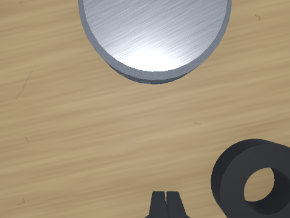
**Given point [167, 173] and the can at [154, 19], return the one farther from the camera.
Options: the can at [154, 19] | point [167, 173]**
point [167, 173]

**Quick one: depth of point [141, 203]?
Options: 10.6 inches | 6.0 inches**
6.0 inches

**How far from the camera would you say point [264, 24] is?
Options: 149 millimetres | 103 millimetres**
149 millimetres

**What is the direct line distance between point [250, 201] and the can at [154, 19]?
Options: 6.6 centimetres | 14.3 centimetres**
14.3 centimetres

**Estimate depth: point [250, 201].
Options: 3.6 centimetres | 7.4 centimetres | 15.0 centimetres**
15.0 centimetres

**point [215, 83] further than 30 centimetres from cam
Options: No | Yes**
No

